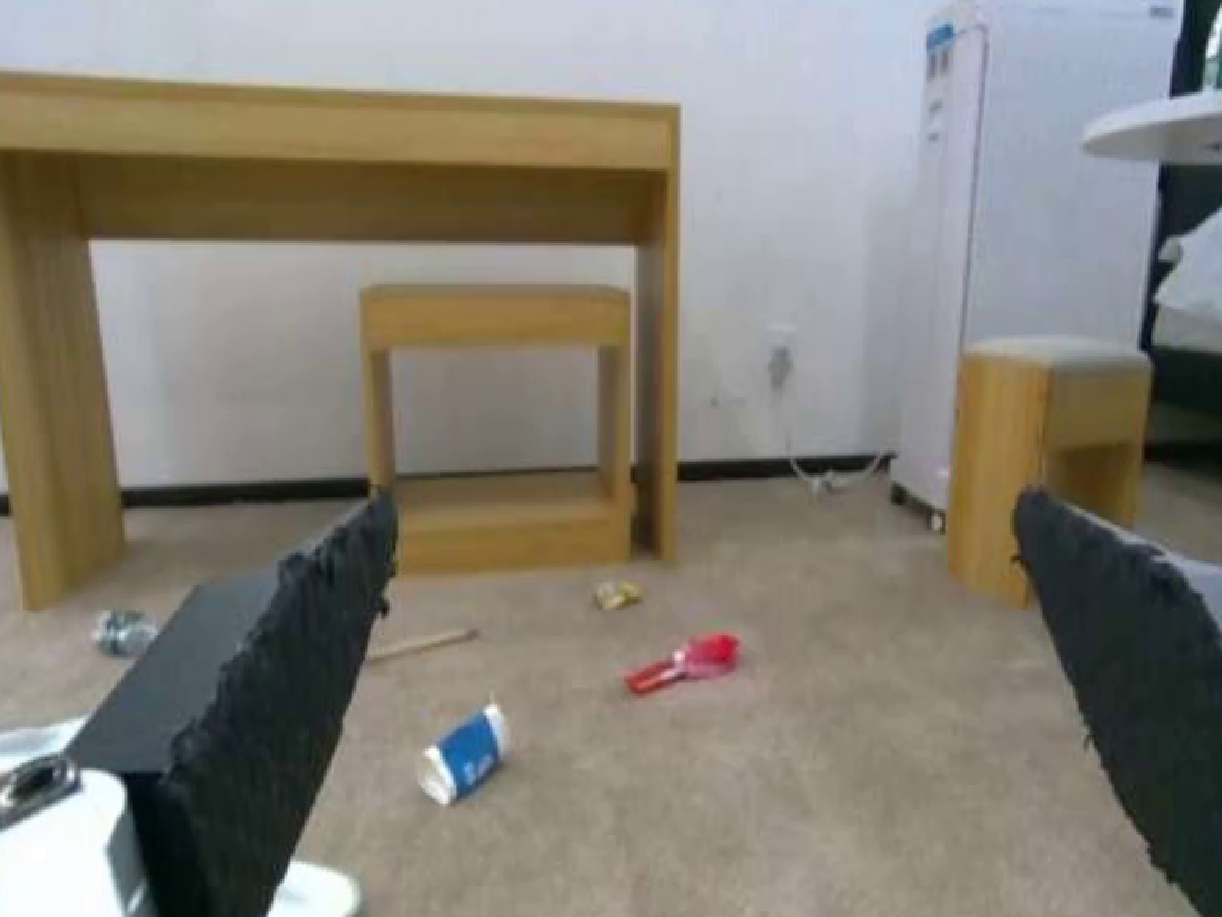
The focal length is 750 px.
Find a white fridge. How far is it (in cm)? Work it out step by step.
Location: (1031, 234)
Opposite edges: (904, 245), (1147, 272)
Size in pixels = √((1147 − 904)² + (272 − 245)²) = 244 px
Physical size ≈ 63.0 cm
Distance = focal length × physical size / size in pixels = 750 × 63.0 / 244 = 193.6 cm
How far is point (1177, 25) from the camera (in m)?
1.870
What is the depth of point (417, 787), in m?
1.056
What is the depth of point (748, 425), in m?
2.478
